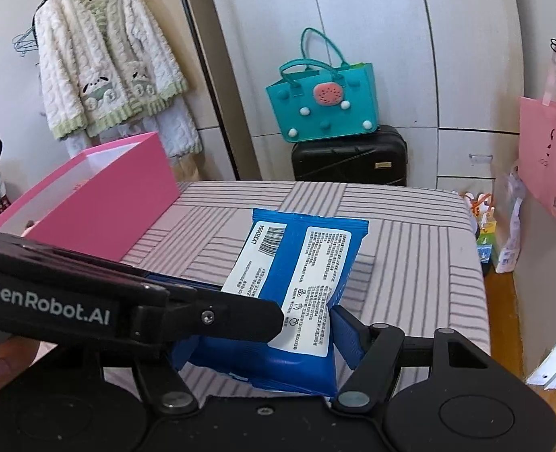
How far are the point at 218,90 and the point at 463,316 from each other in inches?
49.37

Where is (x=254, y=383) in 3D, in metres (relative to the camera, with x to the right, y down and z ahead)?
(-0.010, 0.069, 0.120)

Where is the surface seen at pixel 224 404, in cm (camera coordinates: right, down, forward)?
(-1.1, 3.6, 5.3)

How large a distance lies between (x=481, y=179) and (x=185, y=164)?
3.959 ft

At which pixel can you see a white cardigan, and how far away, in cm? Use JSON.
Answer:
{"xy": [108, 67], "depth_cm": 83.1}

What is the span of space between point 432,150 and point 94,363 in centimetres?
111.9

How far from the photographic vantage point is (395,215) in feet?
1.02

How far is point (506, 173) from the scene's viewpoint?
0.86 meters

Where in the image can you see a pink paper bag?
(550,159)

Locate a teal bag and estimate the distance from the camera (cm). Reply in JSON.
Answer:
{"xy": [321, 103], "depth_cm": 78.1}

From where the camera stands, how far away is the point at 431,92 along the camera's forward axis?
2.735 feet

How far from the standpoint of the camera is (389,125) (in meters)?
0.95

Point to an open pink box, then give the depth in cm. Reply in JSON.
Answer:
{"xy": [100, 204], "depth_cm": 30.3}

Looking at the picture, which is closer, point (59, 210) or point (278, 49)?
point (59, 210)

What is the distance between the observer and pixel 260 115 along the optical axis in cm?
106.4

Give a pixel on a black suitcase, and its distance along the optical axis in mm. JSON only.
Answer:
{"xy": [349, 155], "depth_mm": 832}

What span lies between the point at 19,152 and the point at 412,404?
168.6 centimetres

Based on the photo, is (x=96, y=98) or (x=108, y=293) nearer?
(x=108, y=293)

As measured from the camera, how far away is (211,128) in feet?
4.20

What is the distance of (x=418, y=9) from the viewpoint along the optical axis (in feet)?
2.23

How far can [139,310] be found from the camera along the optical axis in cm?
7.0

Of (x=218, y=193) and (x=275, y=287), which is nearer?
(x=275, y=287)
